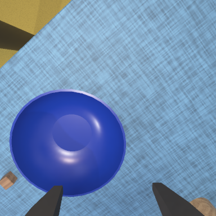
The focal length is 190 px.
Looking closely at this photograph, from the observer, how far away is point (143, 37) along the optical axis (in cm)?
29.9

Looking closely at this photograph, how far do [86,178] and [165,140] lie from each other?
151mm

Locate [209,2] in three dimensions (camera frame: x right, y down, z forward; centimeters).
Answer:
(15.1, -15.6, 29.4)

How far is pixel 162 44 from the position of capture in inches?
11.95

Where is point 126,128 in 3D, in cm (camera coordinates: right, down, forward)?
(3.1, 3.5, 33.3)

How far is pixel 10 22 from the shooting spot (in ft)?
3.457

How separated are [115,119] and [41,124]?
0.405ft

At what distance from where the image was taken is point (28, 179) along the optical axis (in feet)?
0.920

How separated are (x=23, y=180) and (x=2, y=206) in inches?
2.87

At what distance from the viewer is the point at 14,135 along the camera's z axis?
0.880 ft

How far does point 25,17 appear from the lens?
3.460ft

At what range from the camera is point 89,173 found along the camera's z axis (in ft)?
1.043

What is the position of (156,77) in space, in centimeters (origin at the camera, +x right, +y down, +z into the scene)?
(7.8, -4.9, 31.5)

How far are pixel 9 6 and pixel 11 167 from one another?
1.045 meters

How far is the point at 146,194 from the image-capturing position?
0.367m

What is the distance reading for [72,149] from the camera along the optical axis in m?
0.331
